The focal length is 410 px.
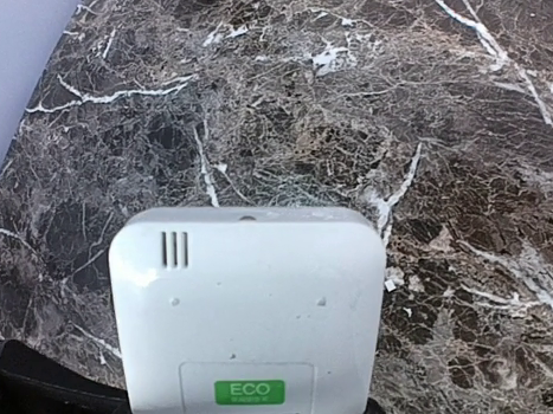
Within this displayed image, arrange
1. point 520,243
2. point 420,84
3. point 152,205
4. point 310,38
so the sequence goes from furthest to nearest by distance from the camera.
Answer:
point 152,205, point 310,38, point 420,84, point 520,243

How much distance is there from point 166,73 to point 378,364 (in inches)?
11.62

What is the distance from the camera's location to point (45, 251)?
364 mm

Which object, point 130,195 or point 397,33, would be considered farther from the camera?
point 130,195

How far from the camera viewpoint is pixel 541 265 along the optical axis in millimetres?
193

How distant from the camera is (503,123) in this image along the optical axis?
0.220m

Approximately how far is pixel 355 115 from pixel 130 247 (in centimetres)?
21.6

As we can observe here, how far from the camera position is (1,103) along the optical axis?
45.4 cm

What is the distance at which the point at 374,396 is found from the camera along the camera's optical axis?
214mm

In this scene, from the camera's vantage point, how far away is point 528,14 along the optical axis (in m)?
0.224

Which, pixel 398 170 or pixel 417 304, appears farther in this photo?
pixel 398 170

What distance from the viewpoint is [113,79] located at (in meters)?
0.380

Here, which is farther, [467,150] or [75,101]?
[75,101]

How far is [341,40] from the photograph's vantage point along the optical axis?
0.279 m

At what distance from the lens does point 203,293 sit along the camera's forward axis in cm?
7.4

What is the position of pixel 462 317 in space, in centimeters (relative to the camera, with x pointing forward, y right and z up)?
(20.6, 10.5, -6.1)

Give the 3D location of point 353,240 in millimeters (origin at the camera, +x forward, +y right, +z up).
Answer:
(75, 15, -6)

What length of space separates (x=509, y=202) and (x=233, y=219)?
0.641 feet

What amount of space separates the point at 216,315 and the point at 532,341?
19.6 cm

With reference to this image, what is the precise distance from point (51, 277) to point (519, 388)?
394mm

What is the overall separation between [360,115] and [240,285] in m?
0.210

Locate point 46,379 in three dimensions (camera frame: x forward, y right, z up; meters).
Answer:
(0.135, -0.092, -0.070)

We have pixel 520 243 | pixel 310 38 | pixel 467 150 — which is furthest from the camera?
pixel 310 38
